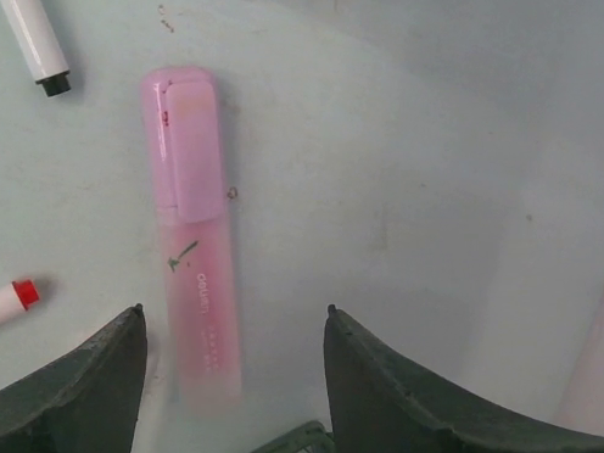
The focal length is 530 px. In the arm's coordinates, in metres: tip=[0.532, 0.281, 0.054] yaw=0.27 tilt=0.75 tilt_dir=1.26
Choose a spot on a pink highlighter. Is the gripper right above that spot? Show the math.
Pink highlighter: pixel (179, 94)
Going straight down, the gripper lands at: (199, 291)
Gap right in the picture: about -0.007 m
Gap up in the picture: about 0.061 m
Picture right, in the arm's axes = (cos(yaw), sin(yaw)) = (cos(0.27), sin(0.27)) = (0.964, 0.267)
Picture up, in the arm's axes = (-sin(yaw), cos(yaw)) = (-0.267, 0.964)
Move = gap right * picture right + gap up * picture up = -0.007 * (0.964, 0.267) + 0.061 * (-0.267, 0.964) = (-0.023, 0.057) m
New position = tip + move = (0.532, 0.281) + (-0.023, 0.057) = (0.509, 0.338) m
Distance to move = sqrt((-0.023)^2 + 0.057^2) = 0.061 m
Lined up (within 0.02 m)? 0.061 >= 0.02, so no
